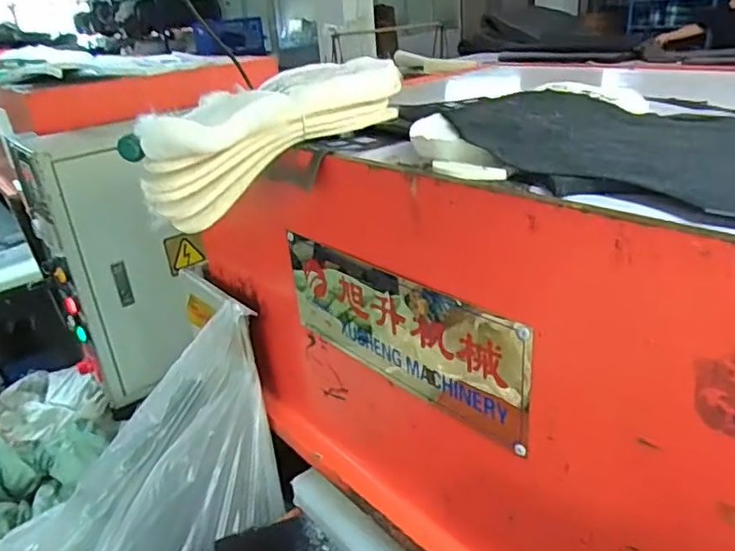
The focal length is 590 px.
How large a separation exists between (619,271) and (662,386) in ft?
0.213

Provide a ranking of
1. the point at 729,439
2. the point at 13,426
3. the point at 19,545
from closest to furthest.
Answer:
1. the point at 729,439
2. the point at 19,545
3. the point at 13,426

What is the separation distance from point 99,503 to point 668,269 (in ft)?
2.191

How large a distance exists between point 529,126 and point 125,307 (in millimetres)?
872

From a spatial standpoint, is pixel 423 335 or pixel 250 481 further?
pixel 250 481

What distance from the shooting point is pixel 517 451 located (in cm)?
40.6

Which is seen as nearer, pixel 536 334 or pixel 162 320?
pixel 536 334

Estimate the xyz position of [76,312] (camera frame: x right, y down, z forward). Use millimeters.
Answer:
(-521, 66, 1050)

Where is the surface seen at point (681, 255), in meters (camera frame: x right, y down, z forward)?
(0.145, -0.009, 0.273)

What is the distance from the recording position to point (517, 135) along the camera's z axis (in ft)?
1.341

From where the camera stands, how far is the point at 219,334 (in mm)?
662

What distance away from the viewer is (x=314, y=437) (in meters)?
0.636

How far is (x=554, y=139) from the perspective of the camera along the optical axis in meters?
0.407

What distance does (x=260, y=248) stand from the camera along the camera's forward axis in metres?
0.623

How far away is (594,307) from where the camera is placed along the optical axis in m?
0.322

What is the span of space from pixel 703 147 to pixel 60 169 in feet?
2.955

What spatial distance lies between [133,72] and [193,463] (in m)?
0.878

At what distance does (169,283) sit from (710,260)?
3.297 ft

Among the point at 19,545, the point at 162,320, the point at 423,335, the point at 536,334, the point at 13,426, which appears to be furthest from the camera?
the point at 13,426

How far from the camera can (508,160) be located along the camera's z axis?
373 millimetres

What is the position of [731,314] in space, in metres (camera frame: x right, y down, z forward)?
(0.163, 0.017, 0.265)

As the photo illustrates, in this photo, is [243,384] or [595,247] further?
[243,384]

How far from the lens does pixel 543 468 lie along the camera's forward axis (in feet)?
1.291
